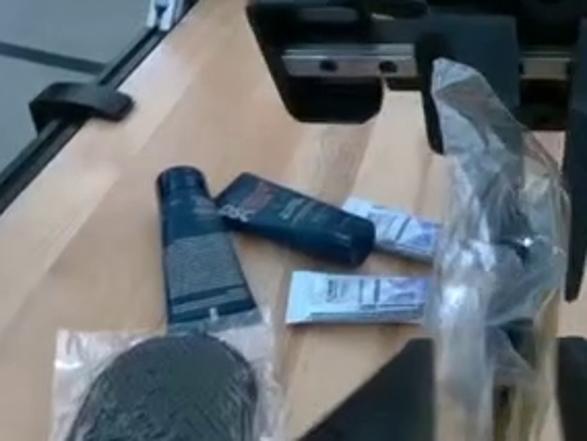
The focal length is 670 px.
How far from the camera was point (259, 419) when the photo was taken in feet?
1.014

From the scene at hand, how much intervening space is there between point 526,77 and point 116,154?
31.5 centimetres

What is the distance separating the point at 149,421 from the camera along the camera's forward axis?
304 millimetres

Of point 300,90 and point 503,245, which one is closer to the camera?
point 503,245

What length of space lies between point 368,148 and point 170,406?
24.0 centimetres

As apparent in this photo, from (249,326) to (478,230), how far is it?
0.750ft

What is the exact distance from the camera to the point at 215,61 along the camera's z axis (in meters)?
0.552

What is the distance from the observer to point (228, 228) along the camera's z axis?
0.409 m

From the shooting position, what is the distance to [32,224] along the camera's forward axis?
1.338 feet

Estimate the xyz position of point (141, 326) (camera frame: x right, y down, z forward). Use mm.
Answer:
(-74, 53, 355)

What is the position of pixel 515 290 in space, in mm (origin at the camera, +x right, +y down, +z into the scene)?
(45, 14, 129)

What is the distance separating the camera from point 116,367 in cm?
32.7

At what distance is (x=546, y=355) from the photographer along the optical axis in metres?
0.131

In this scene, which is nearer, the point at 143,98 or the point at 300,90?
the point at 300,90

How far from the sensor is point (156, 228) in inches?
16.06

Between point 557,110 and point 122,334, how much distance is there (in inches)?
9.38

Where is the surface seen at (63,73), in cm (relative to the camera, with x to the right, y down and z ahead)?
(-63.6, -41.4, 208.5)

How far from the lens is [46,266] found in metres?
0.384

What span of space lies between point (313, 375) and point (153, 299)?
0.312 feet

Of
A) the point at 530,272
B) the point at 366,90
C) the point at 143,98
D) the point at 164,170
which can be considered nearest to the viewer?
the point at 530,272

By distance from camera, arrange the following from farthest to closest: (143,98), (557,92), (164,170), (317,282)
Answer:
(143,98)
(164,170)
(317,282)
(557,92)

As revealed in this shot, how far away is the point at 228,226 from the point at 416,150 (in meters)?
0.153

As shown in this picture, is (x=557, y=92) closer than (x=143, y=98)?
Yes
